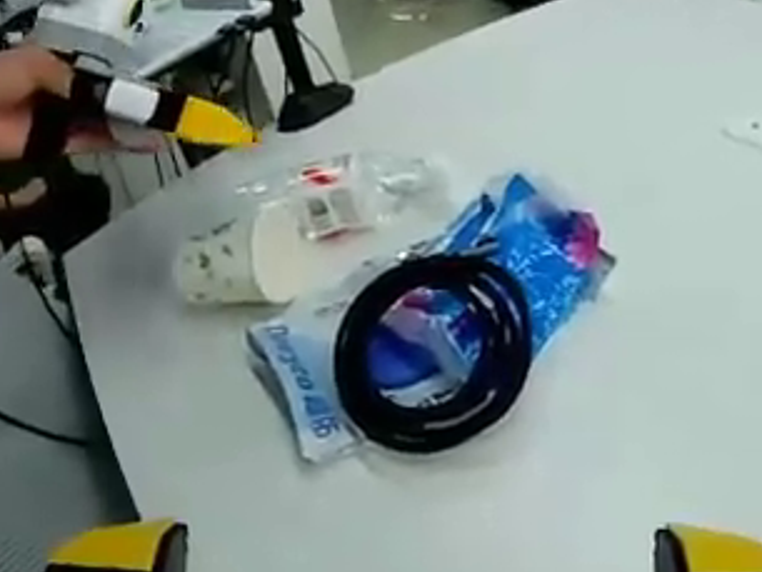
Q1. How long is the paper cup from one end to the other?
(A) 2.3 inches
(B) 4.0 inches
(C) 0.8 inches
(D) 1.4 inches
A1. (B) 4.0 inches

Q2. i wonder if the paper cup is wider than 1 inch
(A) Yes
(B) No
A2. (A) Yes

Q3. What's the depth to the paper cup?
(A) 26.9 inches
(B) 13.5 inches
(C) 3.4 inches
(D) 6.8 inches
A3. (B) 13.5 inches

